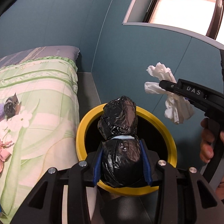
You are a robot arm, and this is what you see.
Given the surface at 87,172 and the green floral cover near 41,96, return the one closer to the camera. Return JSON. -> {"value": "surface at 87,172"}
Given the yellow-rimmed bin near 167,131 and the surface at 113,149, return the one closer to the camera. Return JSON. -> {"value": "surface at 113,149"}
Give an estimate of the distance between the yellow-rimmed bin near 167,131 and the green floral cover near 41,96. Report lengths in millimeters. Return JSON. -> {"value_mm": 433}
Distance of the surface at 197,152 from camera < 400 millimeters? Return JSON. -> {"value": true}
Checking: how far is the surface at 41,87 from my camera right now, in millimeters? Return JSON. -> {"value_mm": 340}
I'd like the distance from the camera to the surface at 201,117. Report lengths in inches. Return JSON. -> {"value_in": 9.3}
